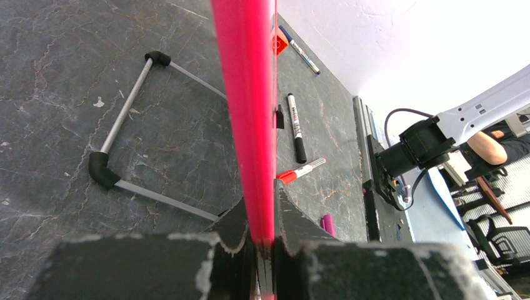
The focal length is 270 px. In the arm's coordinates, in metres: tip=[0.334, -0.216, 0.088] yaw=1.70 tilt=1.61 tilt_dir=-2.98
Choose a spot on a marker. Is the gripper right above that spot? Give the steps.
Marker: pixel (299, 142)
Going straight down, the gripper lands at: (191, 238)
Error right in the picture ≈ 0.130 m
Error up in the picture ≈ 0.179 m
Picture right, in the arm's axes = (cos(yaw), sin(yaw)) = (cos(1.70), sin(1.70)) = (-0.129, 0.992)
Picture up, in the arm's axes = (-sin(yaw), cos(yaw)) = (-0.992, -0.129)
Move = error right * picture right + error up * picture up = 0.130 * (-0.129, 0.992) + 0.179 * (-0.992, -0.129) = (-0.194, 0.106) m
Target = tip + move = (0.334, -0.216) + (-0.194, 0.106) = (0.140, -0.110) m
Distance to move = sqrt((-0.194)^2 + 0.106^2) = 0.221 m
Lined up (within 0.02 m)? 0.221 >= 0.02, so no
